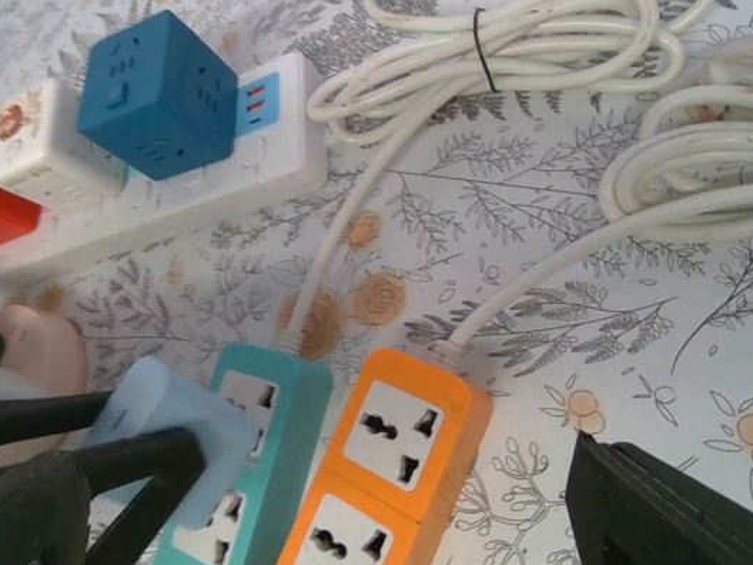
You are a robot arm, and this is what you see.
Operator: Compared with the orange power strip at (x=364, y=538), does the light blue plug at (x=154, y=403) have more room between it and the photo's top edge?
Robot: no
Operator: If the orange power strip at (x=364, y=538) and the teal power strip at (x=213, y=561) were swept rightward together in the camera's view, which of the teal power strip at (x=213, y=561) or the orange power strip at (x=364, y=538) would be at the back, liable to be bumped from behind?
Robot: the teal power strip
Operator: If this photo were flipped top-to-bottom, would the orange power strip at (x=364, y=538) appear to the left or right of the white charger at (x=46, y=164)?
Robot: right
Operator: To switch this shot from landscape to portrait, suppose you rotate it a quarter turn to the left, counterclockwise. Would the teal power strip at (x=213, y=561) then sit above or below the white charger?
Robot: above
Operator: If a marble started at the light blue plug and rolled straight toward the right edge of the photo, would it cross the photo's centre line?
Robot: yes
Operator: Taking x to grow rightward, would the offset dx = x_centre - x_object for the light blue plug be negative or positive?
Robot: positive
